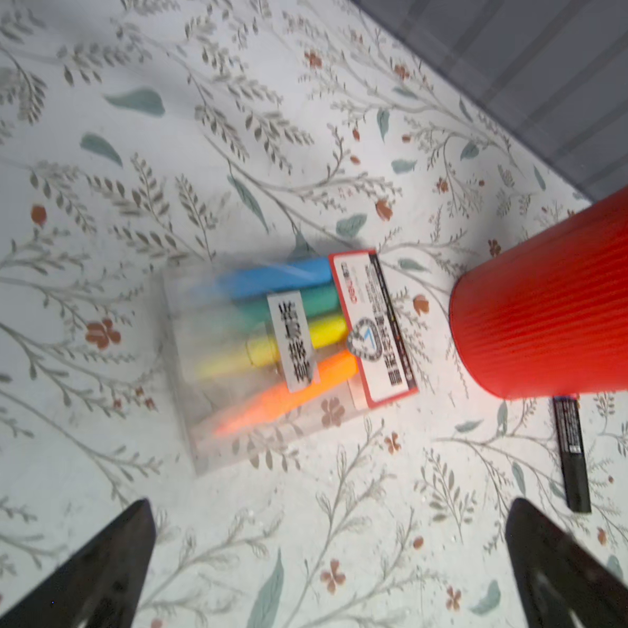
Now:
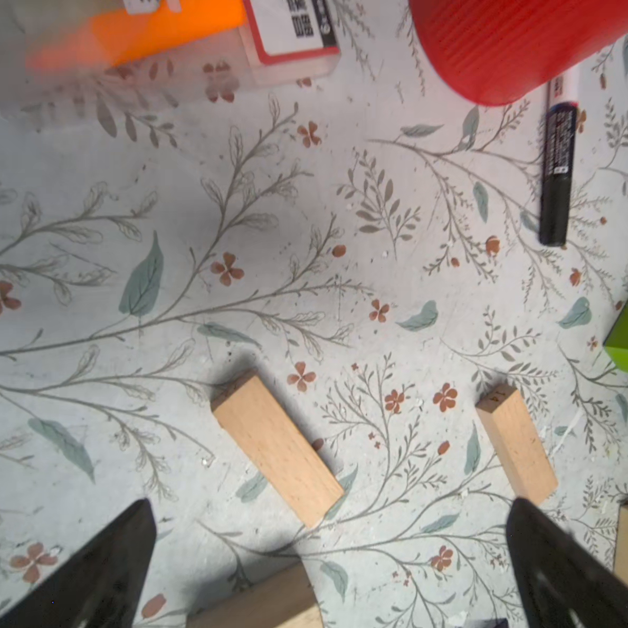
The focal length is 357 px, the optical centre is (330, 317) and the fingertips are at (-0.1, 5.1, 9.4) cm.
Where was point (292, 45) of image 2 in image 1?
[389, 392]
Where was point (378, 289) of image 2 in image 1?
[450, 575]
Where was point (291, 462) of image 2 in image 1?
out of view
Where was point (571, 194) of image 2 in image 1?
[586, 467]
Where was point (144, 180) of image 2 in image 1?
[274, 502]
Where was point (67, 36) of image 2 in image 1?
[244, 407]
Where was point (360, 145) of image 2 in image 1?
[427, 445]
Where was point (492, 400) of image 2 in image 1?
out of view
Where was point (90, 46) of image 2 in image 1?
[259, 412]
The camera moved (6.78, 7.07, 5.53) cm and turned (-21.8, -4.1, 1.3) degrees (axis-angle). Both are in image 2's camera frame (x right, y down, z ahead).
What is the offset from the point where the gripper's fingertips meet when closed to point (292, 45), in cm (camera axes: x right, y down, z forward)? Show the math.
Same point in image 1: (389, 392)
Lens distortion: small, but non-square pixels can throw off triangulation
Depth by eye ≈ 15.7 cm
Right of the camera ≈ -1.7 cm
Down from the camera ≈ -11.2 cm
Offset = (right, down, depth) − fingertips = (-1.7, -11.2, 15.7) − (-0.1, 5.1, 9.4) = (-1.6, -16.3, 6.3) cm
Between the fingers? no
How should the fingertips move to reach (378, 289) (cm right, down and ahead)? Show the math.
Same point in image 1: (450, 575)
Lens distortion: small, but non-square pixels can throw off triangulation
Depth by eye ≈ 19.9 cm
Right of the camera ≈ 2.7 cm
Down from the camera ≈ -1.4 cm
Offset = (right, down, depth) − fingertips = (2.7, -1.4, 19.9) − (-0.1, 5.1, 9.4) = (2.8, -6.5, 10.5) cm
Between the fingers? no
